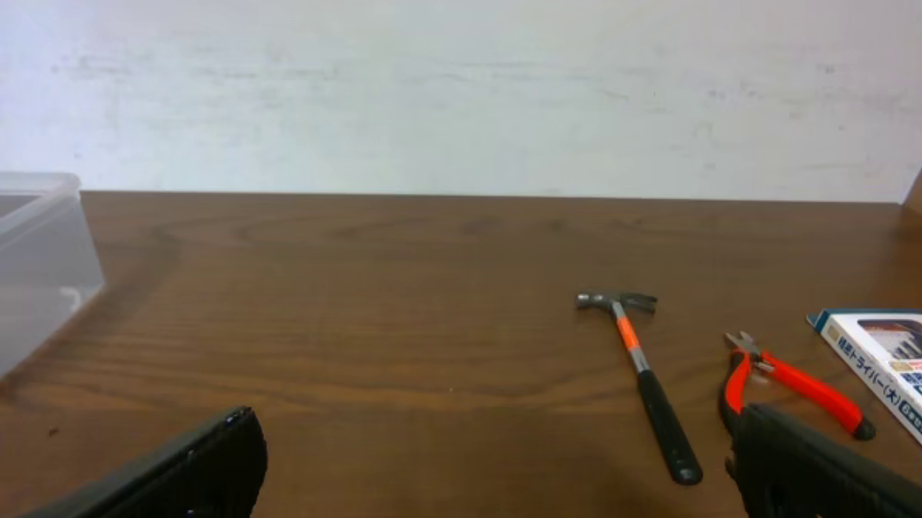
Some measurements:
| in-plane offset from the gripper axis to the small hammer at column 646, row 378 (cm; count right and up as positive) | 10.6, -14.0 |
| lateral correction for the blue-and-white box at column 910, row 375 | right |
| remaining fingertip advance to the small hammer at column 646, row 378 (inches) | 8.0 |
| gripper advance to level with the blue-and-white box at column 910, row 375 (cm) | 19.9 |
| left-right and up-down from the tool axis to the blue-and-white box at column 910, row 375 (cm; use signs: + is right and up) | 27.9, -13.3 |
